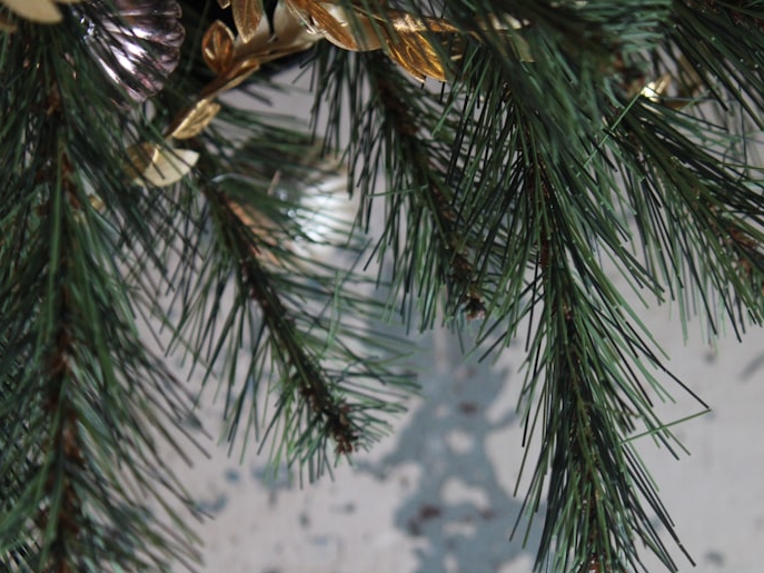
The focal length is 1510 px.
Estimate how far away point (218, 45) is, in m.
0.553
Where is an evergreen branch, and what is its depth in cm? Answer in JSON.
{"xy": [579, 344], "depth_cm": 50.1}
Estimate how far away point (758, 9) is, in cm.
49.7
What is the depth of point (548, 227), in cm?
49.6
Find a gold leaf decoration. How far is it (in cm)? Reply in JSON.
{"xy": [417, 45], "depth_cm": 48.0}
